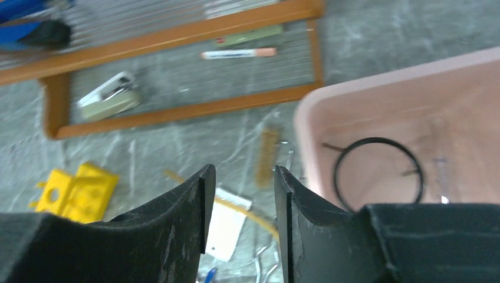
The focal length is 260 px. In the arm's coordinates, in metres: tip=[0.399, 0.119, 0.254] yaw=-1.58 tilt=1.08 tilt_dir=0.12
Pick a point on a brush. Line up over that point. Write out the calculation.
Brush: at (269, 138)
Going straight down, the gripper lands at: (288, 183)
Gap right in the image ≈ -0.028 m
Gap up in the image ≈ 0.070 m
Image right, in the arm's axes = (cos(yaw), sin(yaw)) = (cos(-1.58), sin(-1.58)) = (-0.009, -1.000)
Image up, in the arm's axes = (-sin(yaw), cos(yaw)) = (1.000, -0.009)
Move = gap right × image right + gap up × image up = -0.028 × (-0.009, -1.000) + 0.070 × (1.000, -0.009) = (0.070, 0.027) m
Goal = tip + move = (0.399, 0.119) + (0.070, 0.027) = (0.469, 0.146) m
Distance to move = √(0.070² + 0.027²) = 0.075 m
Already lined up (within 0.02 m)? 0.075 ≥ 0.02, so no
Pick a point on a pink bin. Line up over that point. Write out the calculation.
Pink bin: at (426, 105)
Going straight down, the gripper lands at: (288, 183)
Gap right in the image ≈ 0.177 m
Gap up in the image ≈ 0.093 m
Image right, in the arm's axes = (cos(yaw), sin(yaw)) = (cos(-1.58), sin(-1.58)) = (-0.009, -1.000)
Image up, in the arm's axes = (-sin(yaw), cos(yaw)) = (1.000, -0.009)
Move = gap right × image right + gap up × image up = 0.177 × (-0.009, -1.000) + 0.093 × (1.000, -0.009) = (0.091, -0.178) m
Goal = tip + move = (0.399, 0.119) + (0.091, -0.178) = (0.490, -0.059) m
Distance to move = √(0.091² + (-0.178)²) = 0.200 m
Already lined up (within 0.02 m)? 0.200 ≥ 0.02, so no
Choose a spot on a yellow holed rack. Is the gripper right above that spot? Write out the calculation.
Yellow holed rack: at (92, 188)
Going straight down, the gripper lands at: (288, 183)
Gap right in the image ≈ -0.335 m
Gap up in the image ≈ -0.009 m
Image right, in the arm's axes = (cos(yaw), sin(yaw)) = (cos(-1.58), sin(-1.58)) = (-0.009, -1.000)
Image up, in the arm's axes = (-sin(yaw), cos(yaw)) = (1.000, -0.009)
Move = gap right × image right + gap up × image up = -0.335 × (-0.009, -1.000) + (-0.009) × (1.000, -0.009) = (-0.006, 0.335) m
Goal = tip + move = (0.399, 0.119) + (-0.006, 0.335) = (0.393, 0.454) m
Distance to move = √((-0.006)² + 0.335²) = 0.335 m
Lined up (within 0.02 m)? 0.335 ≥ 0.02, so no
